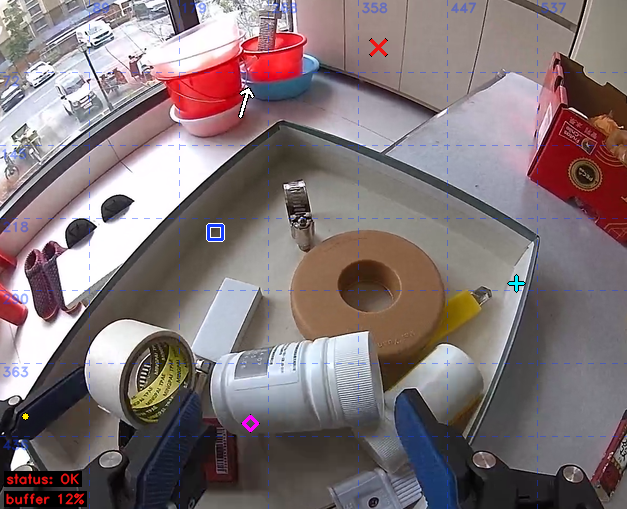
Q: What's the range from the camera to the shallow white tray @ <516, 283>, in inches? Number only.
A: 7.1
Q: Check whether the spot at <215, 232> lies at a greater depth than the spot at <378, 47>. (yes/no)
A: No
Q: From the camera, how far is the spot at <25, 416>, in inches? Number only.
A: 3.7
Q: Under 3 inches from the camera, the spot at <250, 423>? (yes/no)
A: No
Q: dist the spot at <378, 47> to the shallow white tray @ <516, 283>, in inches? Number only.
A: 51.5
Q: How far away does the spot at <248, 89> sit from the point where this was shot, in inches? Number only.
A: 48.3
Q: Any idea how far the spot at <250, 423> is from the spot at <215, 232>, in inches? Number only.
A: 5.6
